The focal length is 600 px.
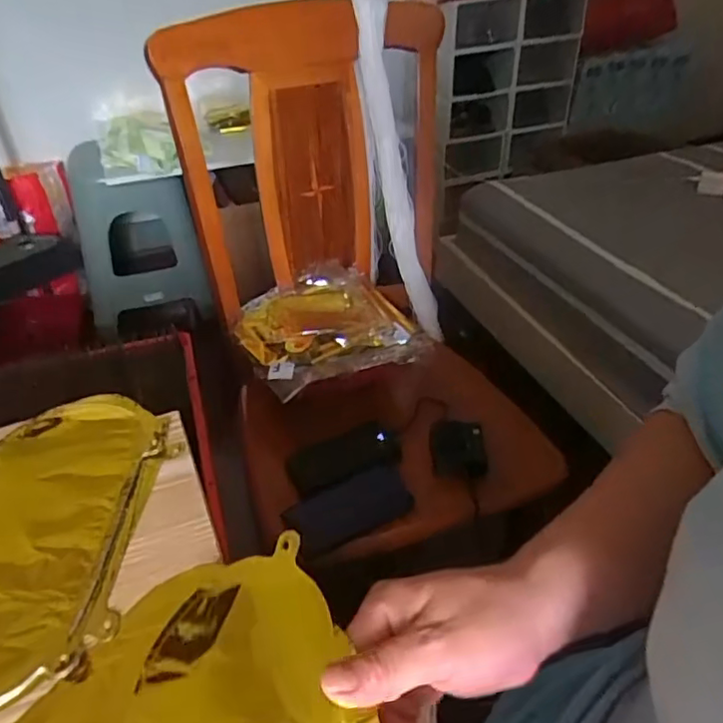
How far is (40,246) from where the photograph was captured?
1.79 metres

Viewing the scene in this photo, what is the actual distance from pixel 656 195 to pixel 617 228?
0.15m

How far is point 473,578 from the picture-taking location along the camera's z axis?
30.4 centimetres

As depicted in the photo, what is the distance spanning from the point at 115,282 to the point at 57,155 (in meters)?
0.84

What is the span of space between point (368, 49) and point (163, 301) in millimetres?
1171

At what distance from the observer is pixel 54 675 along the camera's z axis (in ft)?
1.05

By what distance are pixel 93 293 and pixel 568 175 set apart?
1582 mm

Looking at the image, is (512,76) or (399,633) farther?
(512,76)

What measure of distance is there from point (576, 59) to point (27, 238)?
2.21 meters

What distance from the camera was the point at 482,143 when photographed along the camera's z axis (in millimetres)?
2382

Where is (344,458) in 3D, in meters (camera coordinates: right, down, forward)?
(-0.026, 0.140, 0.885)

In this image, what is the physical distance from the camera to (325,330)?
3.118 ft

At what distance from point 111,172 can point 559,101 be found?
1.94 m

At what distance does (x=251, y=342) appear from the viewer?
0.95 metres

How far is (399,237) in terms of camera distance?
109.4 cm

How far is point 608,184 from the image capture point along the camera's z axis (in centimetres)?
184.9

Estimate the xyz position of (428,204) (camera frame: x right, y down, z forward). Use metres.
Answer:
(0.121, -0.289, 1.098)

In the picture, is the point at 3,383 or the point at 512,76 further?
the point at 512,76

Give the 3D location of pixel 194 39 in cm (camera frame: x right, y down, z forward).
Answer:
(-23.7, -45.9, 81.8)

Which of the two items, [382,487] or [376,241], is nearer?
[382,487]

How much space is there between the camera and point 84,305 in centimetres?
192.2

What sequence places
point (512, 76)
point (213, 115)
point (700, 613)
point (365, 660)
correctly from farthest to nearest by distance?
point (512, 76) > point (213, 115) > point (365, 660) > point (700, 613)

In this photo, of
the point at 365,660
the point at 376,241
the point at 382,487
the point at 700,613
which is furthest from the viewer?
the point at 376,241
